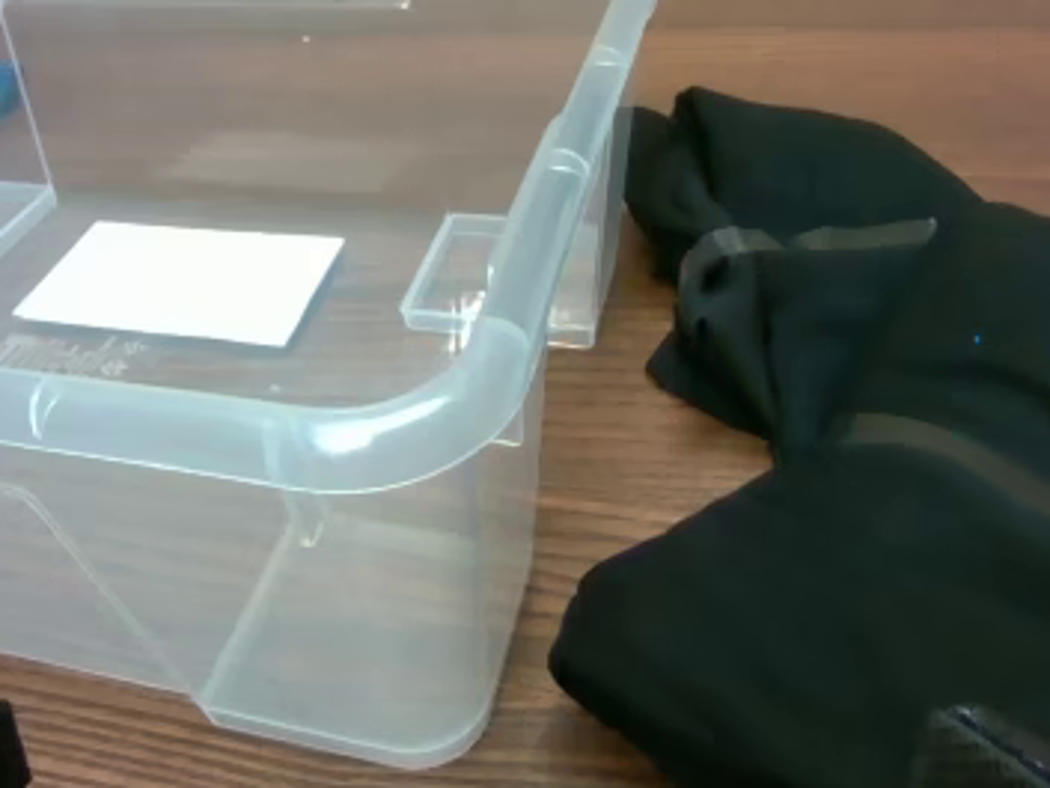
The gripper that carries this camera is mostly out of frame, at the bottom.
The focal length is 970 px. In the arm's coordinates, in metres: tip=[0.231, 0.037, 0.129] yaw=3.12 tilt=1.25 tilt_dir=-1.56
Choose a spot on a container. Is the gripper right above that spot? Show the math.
Container: at (215, 521)
Spot straight below the gripper: below the picture
Error right in the picture ≈ -0.053 m
Error up in the picture ≈ 0.074 m
Picture right, in the arm's axes = (cos(yaw), sin(yaw)) = (cos(3.12), sin(3.12)) = (-1.000, 0.022)
Picture up, in the arm's axes = (-sin(yaw), cos(yaw)) = (-0.022, -1.000)
Move = error right · picture right + error up · picture up = -0.053 · (-1.000, 0.022) + 0.074 · (-0.022, -1.000) = (0.051, -0.075) m
New position = tip + move = (0.231, 0.037) + (0.051, -0.075) = (0.282, -0.038) m
Length of the move = √(0.051² + (-0.075)²) = 0.091 m
Lined up (within 0.02 m)? 0.091 ≥ 0.02, so no
